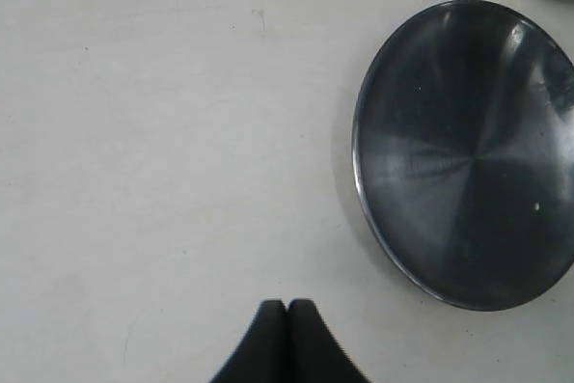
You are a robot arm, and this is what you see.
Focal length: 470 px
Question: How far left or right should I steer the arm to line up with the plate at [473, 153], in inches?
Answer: 5.0 inches right

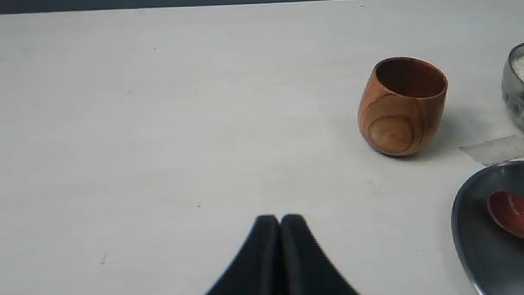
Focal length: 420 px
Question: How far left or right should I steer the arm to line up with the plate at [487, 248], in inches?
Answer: 6.6 inches right

